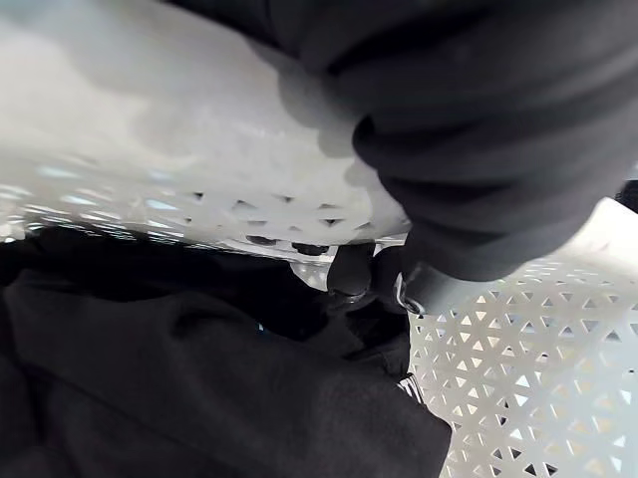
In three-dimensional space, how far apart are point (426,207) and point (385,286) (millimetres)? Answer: about 69 mm
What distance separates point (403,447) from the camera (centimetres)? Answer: about 11.7 cm
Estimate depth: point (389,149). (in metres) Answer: about 0.057 m
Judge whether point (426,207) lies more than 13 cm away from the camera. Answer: no
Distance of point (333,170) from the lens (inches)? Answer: about 2.7 in
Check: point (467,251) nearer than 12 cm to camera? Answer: yes
